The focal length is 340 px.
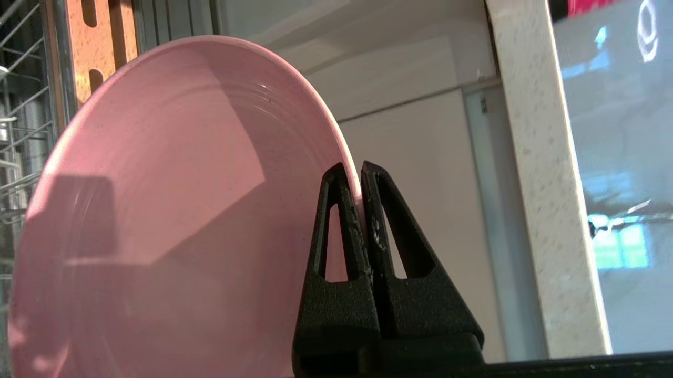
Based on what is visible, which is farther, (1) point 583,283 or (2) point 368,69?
(2) point 368,69

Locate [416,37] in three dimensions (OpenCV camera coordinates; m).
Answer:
(0.074, -0.143, 0.314)

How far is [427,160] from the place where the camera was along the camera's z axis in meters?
0.317

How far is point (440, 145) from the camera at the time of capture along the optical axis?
309 millimetres

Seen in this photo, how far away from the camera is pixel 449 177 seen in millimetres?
307

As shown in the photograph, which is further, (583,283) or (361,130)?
(361,130)

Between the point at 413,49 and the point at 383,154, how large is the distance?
10.2 centimetres

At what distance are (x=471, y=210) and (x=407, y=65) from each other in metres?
0.148

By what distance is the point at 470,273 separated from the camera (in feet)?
1.013

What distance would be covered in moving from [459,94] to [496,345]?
0.228 m

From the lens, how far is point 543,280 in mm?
264

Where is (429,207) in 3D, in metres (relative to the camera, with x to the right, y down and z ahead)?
(0.087, 0.014, 0.319)

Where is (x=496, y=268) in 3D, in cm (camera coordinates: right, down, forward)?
(14.0, 6.7, 29.7)

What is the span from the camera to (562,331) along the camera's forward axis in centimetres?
25.9

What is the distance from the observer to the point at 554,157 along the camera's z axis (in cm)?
25.3

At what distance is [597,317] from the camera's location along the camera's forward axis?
24.8 centimetres

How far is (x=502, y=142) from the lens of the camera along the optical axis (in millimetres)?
280

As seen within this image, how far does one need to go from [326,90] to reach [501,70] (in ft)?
0.580

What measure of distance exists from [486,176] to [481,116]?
0.167 ft

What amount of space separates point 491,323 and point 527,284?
0.171ft

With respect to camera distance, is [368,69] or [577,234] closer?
[577,234]
